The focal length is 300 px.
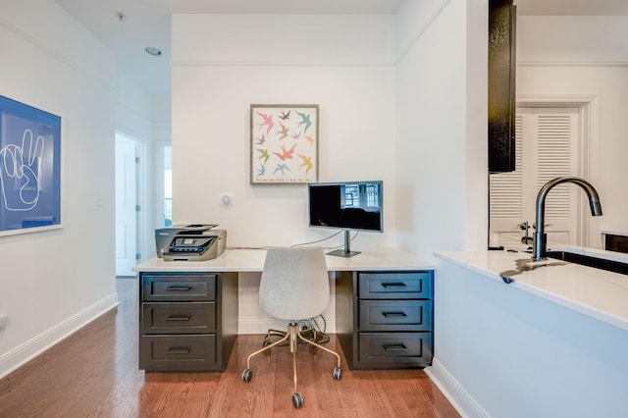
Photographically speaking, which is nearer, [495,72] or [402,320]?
[495,72]

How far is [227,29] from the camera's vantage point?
2.62 metres

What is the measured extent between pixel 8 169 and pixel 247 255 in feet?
5.64

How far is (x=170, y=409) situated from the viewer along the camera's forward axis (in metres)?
1.68

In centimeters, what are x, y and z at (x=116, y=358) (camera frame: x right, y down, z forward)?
(-149, 113, 224)

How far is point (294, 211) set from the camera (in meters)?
2.68

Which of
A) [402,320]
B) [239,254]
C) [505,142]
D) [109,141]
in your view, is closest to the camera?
[505,142]

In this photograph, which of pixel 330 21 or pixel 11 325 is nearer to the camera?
pixel 11 325

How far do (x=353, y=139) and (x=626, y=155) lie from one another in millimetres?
2359

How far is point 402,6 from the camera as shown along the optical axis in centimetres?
250

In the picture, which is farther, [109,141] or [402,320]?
[109,141]

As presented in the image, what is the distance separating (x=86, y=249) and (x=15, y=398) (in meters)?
1.42

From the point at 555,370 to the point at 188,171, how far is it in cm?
270

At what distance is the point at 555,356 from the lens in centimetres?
113

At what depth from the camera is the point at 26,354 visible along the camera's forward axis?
2.15 meters

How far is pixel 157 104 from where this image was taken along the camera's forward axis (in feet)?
15.3

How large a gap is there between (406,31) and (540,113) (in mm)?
1385

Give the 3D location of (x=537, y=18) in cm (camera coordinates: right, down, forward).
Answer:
(187, -160, 249)

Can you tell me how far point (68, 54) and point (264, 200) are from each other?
7.01 feet

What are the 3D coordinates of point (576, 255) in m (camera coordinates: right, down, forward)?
(1.48, 0.26, 1.67)

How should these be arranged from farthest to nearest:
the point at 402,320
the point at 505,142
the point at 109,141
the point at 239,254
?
the point at 109,141
the point at 239,254
the point at 402,320
the point at 505,142

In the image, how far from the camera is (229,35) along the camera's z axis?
8.62 feet

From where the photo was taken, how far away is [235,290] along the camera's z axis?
249 centimetres
